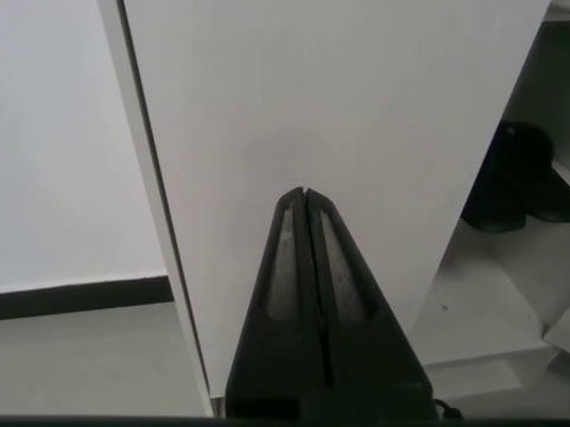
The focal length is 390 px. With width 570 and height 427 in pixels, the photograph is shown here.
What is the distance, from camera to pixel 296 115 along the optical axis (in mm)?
256

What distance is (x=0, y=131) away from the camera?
52.6 centimetres

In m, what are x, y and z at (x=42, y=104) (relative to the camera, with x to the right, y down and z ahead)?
(-0.328, -0.147, 0.513)

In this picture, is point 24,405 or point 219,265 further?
point 24,405

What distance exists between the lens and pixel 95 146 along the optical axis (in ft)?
1.846

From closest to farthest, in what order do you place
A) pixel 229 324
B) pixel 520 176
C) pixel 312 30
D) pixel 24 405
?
pixel 312 30 → pixel 229 324 → pixel 520 176 → pixel 24 405

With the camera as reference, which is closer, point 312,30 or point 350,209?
point 312,30

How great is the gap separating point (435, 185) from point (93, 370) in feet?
2.189

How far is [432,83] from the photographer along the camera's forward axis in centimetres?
26.3

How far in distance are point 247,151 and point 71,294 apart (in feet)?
2.087

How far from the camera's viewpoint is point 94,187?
0.607 m

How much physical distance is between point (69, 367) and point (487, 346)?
2.327 ft

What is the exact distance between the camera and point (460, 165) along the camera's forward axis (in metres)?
0.317

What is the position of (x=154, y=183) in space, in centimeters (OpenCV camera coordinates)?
(-8.8, -2.0, 25.9)

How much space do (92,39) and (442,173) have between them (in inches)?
17.26

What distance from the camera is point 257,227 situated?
307 mm

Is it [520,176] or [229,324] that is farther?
[520,176]

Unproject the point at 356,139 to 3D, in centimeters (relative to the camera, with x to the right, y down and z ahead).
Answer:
(5.0, -5.2, 27.7)

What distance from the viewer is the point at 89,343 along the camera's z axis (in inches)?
28.34

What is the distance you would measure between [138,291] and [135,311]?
0.162 feet

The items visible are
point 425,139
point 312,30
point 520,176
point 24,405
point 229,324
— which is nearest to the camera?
point 312,30

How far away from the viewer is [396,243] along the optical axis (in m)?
0.361

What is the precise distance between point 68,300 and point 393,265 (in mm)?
647
